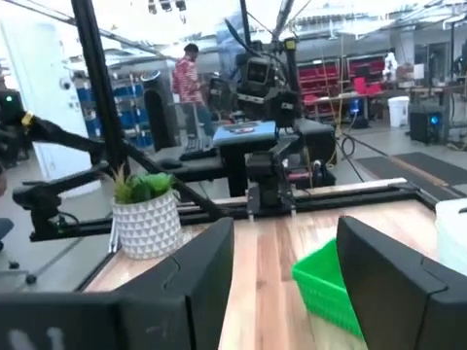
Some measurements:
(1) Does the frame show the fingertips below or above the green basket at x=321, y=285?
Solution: Above
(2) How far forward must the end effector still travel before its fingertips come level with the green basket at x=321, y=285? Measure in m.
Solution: 0.258 m
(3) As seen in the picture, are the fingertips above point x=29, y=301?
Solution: Yes
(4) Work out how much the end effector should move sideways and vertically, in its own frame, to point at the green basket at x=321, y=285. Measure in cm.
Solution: Right by 8.1 cm / down by 23.9 cm
